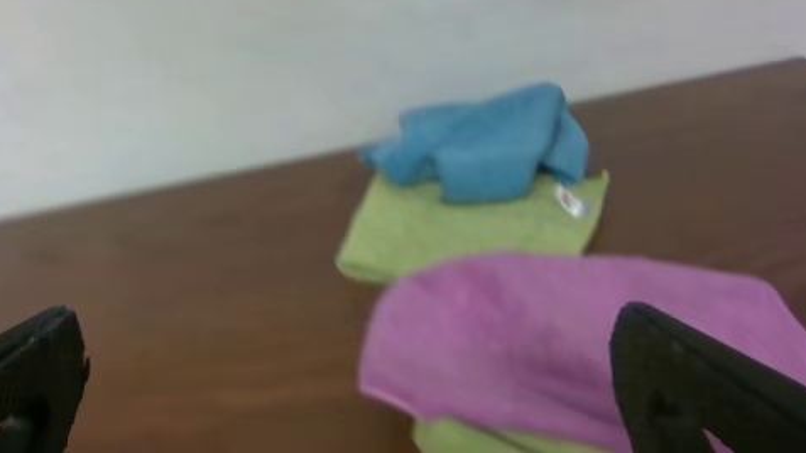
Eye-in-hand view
> In the unaltered camera image, is the small white tag at column 575, row 207 to the left or right of the gripper?
Right
> Would the small white tag at column 575, row 207 be in the half of this photo touching the neighbouring image if the neighbour went on the left?
No
